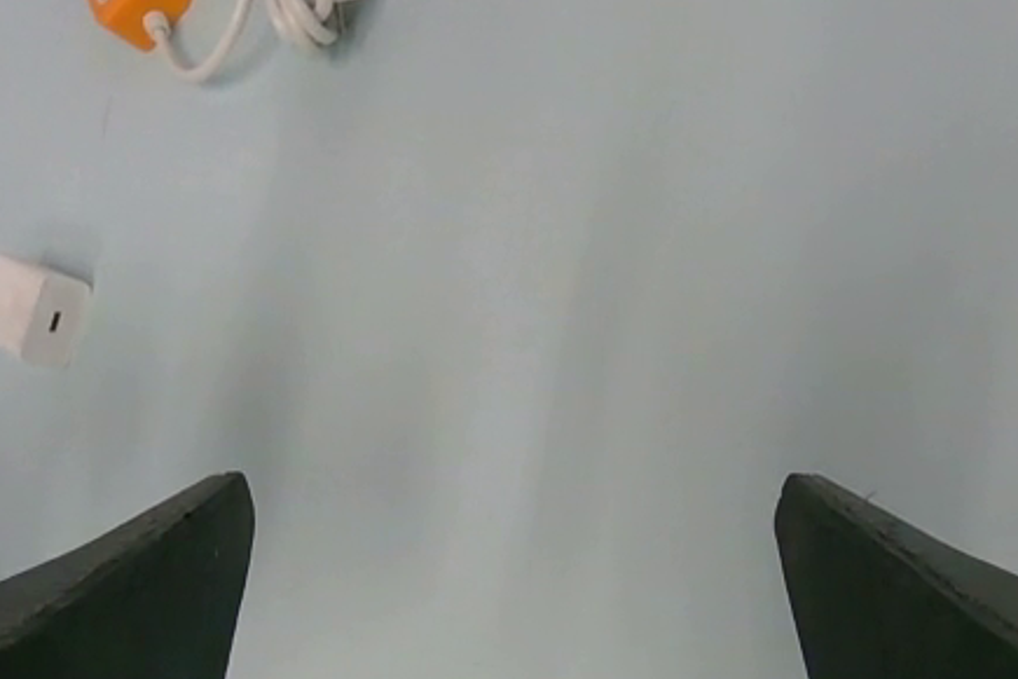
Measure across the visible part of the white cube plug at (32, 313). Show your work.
Actual size ≈ 5.8 cm
Edge pixels: (18, 357), (48, 268)
Size in pixels = sqrt((48 - 18)^2 + (357 - 268)^2) = 94 px
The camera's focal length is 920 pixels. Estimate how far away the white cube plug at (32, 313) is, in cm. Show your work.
Depth = focal length * actual size / size in pixels = 920 * 5.8 / 94 = 56.8 cm
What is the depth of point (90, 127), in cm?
61.8
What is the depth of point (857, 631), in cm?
11.5
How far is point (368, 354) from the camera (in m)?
0.452
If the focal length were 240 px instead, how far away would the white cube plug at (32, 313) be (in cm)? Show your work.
Depth = focal length * actual size / size in pixels = 240 * 5.8 / 94 = 14.8 cm
